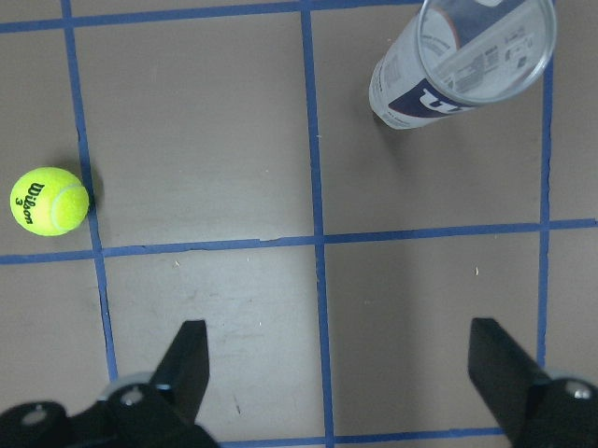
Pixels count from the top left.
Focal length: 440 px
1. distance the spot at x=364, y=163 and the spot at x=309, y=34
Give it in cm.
14.2
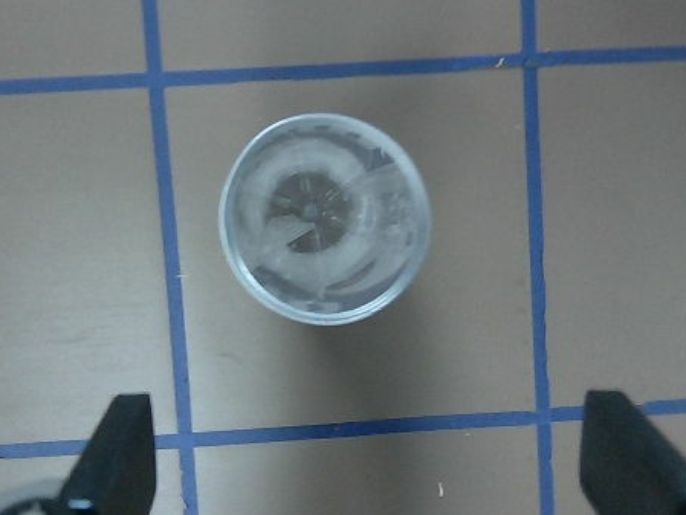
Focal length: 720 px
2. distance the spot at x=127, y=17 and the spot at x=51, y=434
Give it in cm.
27.9
